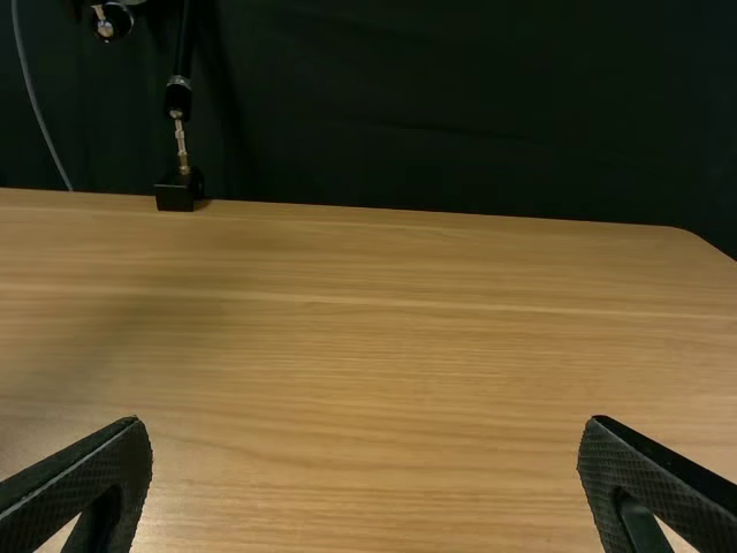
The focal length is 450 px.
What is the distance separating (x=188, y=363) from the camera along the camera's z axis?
0.336 meters

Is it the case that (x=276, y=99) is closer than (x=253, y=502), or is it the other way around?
(x=253, y=502)

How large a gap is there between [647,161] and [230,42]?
0.626 m

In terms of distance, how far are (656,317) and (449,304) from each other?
0.203 meters

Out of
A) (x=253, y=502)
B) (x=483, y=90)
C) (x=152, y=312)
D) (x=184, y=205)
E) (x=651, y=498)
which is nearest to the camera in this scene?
(x=651, y=498)

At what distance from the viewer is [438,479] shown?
0.263 m

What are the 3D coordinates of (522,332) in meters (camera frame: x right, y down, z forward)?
(0.142, 0.048, 0.394)

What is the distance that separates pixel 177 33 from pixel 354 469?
56.7 centimetres

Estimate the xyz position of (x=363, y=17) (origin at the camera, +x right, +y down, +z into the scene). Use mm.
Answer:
(3, -346, 588)

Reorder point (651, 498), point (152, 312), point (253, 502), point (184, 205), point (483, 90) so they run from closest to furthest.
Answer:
1. point (651, 498)
2. point (253, 502)
3. point (152, 312)
4. point (184, 205)
5. point (483, 90)

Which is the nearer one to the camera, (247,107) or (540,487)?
(540,487)

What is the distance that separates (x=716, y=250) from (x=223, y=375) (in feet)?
2.031

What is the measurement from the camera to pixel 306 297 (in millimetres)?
420

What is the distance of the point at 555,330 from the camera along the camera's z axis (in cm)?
39.9

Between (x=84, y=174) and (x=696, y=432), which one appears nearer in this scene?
(x=696, y=432)

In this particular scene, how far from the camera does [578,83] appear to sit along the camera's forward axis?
0.616 meters

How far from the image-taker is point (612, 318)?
1.383 feet

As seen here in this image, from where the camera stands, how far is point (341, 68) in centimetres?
61.7

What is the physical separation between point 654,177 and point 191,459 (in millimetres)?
731

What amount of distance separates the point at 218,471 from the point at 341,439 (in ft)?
0.249

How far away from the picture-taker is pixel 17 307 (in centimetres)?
38.2

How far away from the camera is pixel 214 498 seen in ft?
0.802

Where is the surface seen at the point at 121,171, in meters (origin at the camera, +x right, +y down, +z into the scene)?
(-0.360, -0.161, 0.665)
